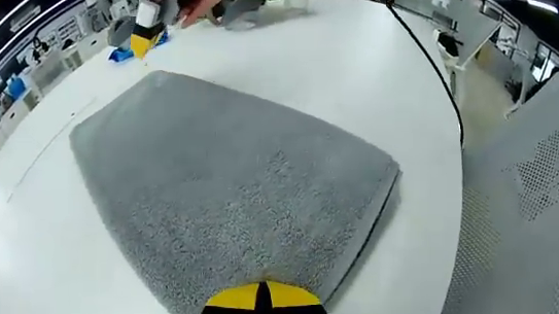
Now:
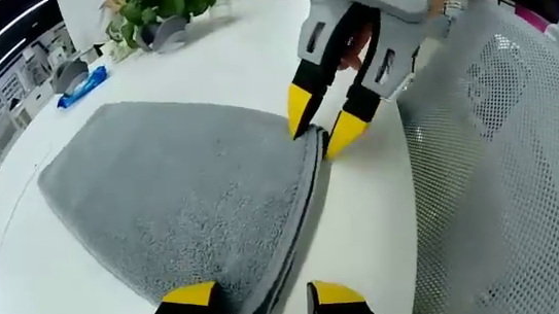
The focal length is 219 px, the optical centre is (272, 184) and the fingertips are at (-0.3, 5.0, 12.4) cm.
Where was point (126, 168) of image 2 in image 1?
[167, 151]
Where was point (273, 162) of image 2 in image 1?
[338, 184]
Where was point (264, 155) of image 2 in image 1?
[329, 175]
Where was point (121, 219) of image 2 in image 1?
[152, 206]
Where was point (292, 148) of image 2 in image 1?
[363, 176]
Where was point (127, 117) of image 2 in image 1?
[180, 92]
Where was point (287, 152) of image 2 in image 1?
[356, 178]
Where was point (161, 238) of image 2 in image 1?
[192, 239]
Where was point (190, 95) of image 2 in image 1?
[255, 84]
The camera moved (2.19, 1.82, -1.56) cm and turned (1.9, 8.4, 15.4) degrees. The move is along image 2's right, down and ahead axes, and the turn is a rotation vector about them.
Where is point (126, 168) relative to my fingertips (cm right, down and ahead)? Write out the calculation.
In image 1: (167, 151)
Lens distortion: too large to triangulate
Depth by eye ≈ 17.2 cm
Right of the camera ≈ -13.8 cm
Down from the camera ≈ -1.5 cm
Offset = (right, down, depth) − fingertips = (-13.8, -1.5, 17.2) − (-0.3, 5.0, 12.4) = (-13.5, -6.5, 4.8) cm
Is that point where the fingertips would close? no
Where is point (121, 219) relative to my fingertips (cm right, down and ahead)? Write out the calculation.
In image 1: (152, 206)
Lens distortion: significant, but it mostly cancels in the depth
Corrected for the turn = (152, 206) rotated by (-1.9, -8.4, -15.4) degrees = (118, 255)
Disparity in y = 255 − 219 = 36 px
Pixels from centre = 255 − 184 = 71 px
Depth = (focal length × move down − pixels from centre × move ahead) / disparity = (219 × 1.82 − 71 × (-1.56)) / 36 = (398.58 − (-110.76)) / 36 = 509.34 / 36 = 14.1 cm
Right of the camera ≈ -11.9 cm
Down from the camera ≈ 2.8 cm
Offset = (right, down, depth) − fingertips = (-11.9, 2.8, 14.1) − (-0.3, 5.0, 12.4) = (-11.6, -2.2, 1.7) cm
Is that point where the fingertips would close? no
